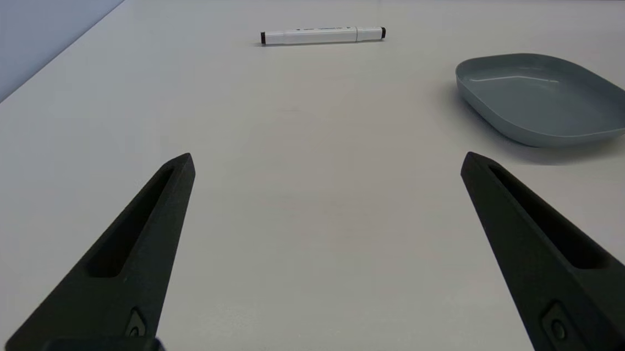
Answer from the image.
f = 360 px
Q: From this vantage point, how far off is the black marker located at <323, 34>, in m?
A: I'd say 0.427 m.
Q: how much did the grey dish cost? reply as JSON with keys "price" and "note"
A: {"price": null, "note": "can't tell the price from a photo"}
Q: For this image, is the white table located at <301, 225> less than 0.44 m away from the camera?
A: yes
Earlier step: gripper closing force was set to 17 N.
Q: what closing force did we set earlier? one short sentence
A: The closing force was set to 17 N.
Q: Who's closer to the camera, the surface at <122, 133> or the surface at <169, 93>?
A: Closer: the surface at <122, 133>
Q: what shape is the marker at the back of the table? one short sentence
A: It's a long, thin, straight cylinder.
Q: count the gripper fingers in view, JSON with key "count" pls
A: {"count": 2}
